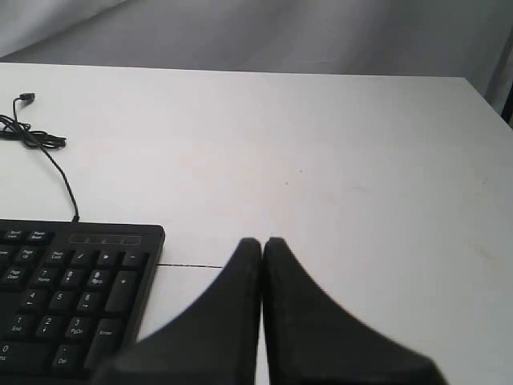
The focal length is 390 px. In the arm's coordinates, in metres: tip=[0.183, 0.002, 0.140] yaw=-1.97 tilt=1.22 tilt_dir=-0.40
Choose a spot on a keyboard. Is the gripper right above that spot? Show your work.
Keyboard: at (75, 280)
Where the gripper would land: below the picture
Offset right in the picture ≈ -0.126 m
Offset up in the picture ≈ 0.099 m
Picture right, in the arm's axes = (cos(yaw), sin(yaw)) = (cos(-1.97), sin(-1.97)) = (-0.389, -0.921)
Picture up, in the arm's axes = (-sin(yaw), cos(yaw)) = (0.921, -0.389)
Move = offset right * picture right + offset up * picture up = -0.126 * (-0.389, -0.921) + 0.099 * (0.921, -0.389) = (0.140, 0.078) m
New position = tip + move = (0.183, 0.002) + (0.140, 0.078) = (0.323, 0.080) m
Distance to move = sqrt(0.140^2 + 0.078^2) = 0.160 m
Lined up (within 0.02 m)? 0.160 >= 0.02, so no
